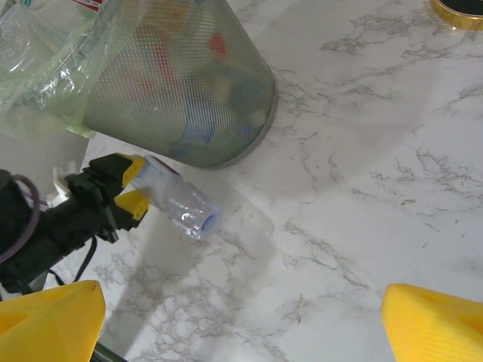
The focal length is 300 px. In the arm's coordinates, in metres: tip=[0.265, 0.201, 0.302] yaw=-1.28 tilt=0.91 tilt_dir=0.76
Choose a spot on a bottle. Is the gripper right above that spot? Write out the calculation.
Bottle: pixel (197, 214)
Going straight down, the gripper lands at: (376, 293)
Gap right in the image ≈ -0.213 m
Gap up in the image ≈ 0.104 m
Image right, in the arm's axes = (cos(yaw), sin(yaw)) = (cos(-1.28), sin(-1.28)) = (0.287, -0.958)
Image up, in the arm's axes = (-sin(yaw), cos(yaw)) = (0.958, 0.287)
Move = gap right * image right + gap up * image up = -0.213 * (0.287, -0.958) + 0.104 * (0.958, 0.287) = (0.039, 0.234) m
Target = tip + move = (0.265, 0.201) + (0.039, 0.234) = (0.304, 0.435) m
Length of the move = sqrt(0.039^2 + 0.234^2) = 0.237 m
Lined up (within 0.02 m)? 0.237 >= 0.02, so no
